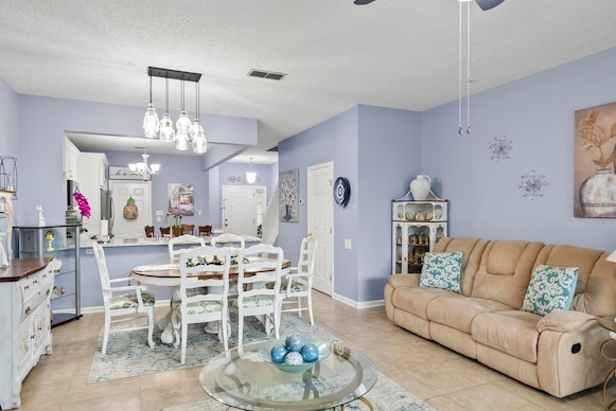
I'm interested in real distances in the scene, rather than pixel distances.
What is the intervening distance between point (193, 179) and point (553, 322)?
883cm

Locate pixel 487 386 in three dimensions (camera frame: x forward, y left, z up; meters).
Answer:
(2.89, -1.35, -1.36)

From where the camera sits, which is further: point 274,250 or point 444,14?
point 274,250

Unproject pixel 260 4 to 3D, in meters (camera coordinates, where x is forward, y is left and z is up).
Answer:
(2.68, 0.32, 1.36)

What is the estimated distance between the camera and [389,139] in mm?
5433

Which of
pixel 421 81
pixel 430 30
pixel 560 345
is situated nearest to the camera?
pixel 560 345

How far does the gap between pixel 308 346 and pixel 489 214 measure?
127 inches

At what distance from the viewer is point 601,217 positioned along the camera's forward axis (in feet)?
11.2

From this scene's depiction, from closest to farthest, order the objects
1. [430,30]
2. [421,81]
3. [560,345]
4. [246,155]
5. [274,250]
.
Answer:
[560,345] → [430,30] → [274,250] → [421,81] → [246,155]

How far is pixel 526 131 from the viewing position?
13.5ft

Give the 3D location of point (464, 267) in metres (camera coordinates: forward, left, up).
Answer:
(4.23, -1.72, -0.68)

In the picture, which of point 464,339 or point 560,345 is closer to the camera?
point 560,345

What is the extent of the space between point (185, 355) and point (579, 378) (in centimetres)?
306

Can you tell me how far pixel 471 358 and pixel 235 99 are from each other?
382 cm

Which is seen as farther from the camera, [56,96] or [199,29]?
[56,96]

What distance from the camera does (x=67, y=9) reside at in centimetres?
273

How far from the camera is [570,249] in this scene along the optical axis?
11.1ft

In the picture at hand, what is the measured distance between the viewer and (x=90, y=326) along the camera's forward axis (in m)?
4.43

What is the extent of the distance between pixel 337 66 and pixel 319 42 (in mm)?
560

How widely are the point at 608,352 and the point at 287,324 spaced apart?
9.70 feet

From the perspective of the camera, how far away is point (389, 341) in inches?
153

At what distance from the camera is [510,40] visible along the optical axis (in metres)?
3.24

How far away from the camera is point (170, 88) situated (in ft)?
14.5
